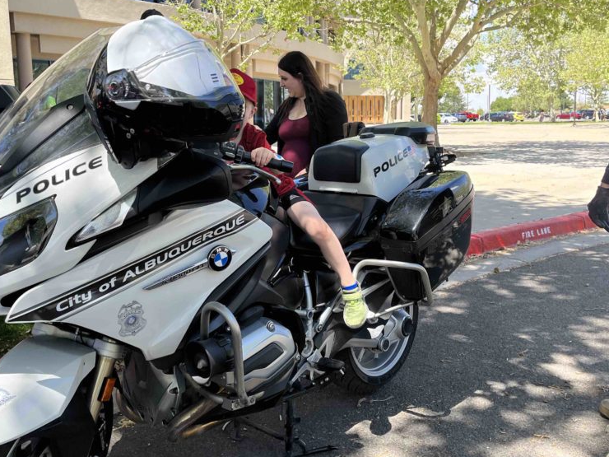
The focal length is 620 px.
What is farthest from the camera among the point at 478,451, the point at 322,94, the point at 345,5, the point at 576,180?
the point at 345,5

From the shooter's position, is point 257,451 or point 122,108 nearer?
point 122,108

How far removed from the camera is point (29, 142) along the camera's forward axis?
2.07 meters

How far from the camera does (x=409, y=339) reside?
382cm

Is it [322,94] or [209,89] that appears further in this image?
[322,94]

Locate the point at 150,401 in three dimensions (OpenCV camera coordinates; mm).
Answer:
(-597, 667, 2454)

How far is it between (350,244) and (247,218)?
3.03 feet

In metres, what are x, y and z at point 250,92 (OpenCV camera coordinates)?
(-0.32, -0.81, 3.69)

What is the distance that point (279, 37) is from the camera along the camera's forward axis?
27.1 metres

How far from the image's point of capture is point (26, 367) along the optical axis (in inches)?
81.2

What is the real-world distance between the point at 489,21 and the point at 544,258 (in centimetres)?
1448

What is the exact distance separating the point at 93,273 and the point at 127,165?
1.23ft

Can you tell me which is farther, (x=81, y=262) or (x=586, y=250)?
(x=586, y=250)

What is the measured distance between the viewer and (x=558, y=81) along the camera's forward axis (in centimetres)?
6654

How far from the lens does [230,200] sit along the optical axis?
2.49m

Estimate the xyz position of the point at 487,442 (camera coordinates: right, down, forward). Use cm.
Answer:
(91, 106, 315)

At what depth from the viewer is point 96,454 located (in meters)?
2.40

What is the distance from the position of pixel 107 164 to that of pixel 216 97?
0.43 m

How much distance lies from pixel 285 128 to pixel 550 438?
264 cm

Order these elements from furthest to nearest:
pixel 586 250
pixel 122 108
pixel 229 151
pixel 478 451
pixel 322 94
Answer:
pixel 586 250, pixel 322 94, pixel 478 451, pixel 229 151, pixel 122 108

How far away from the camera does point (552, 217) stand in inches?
325

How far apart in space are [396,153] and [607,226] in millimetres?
1227

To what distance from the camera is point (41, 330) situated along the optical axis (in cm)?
224
